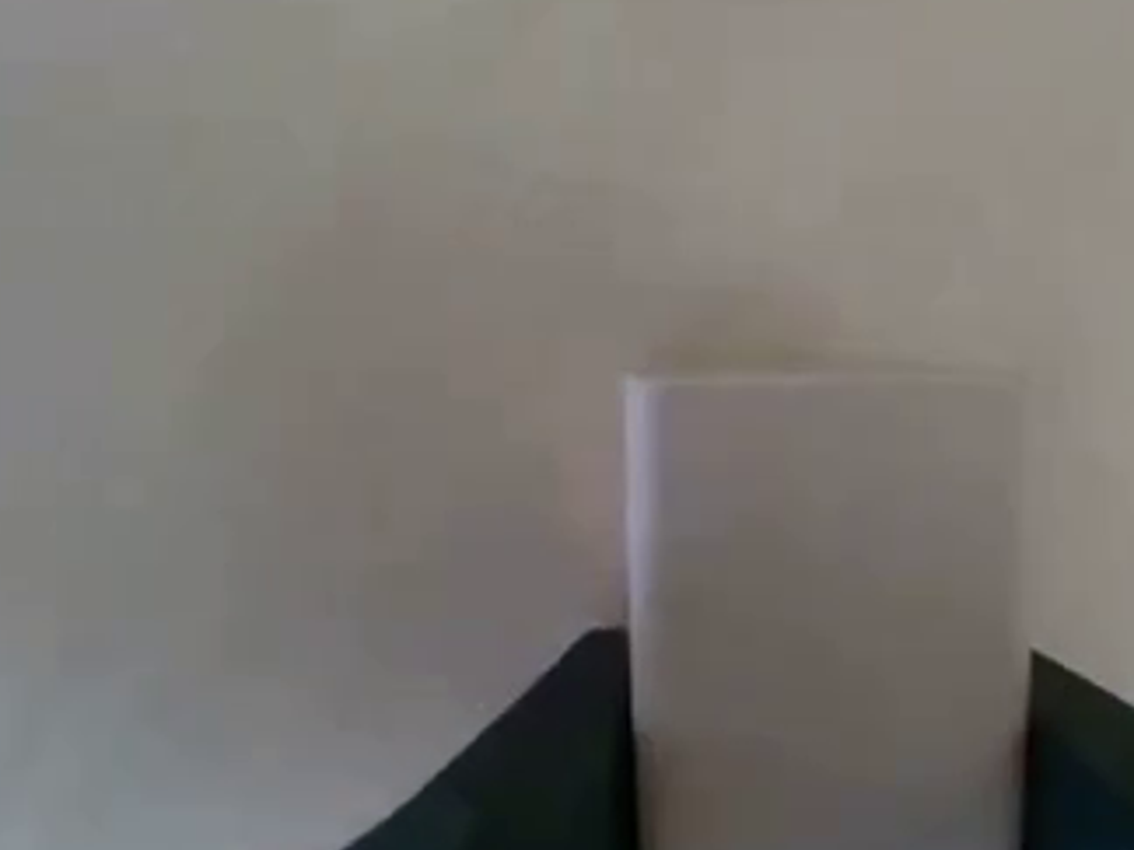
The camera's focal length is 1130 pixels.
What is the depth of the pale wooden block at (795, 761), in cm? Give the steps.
Real span ≈ 2.9 cm
Edge pixels: (639, 764), (1020, 758)
Apparent span = √((1020 - 639)² + (764 - 758)²) = 381 px
Depth = focal length · real span / apparent span = 1130 · 2.9 / 381 = 8.6 cm
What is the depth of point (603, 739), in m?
0.084
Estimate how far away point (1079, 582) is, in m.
0.122
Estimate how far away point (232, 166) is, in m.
0.097
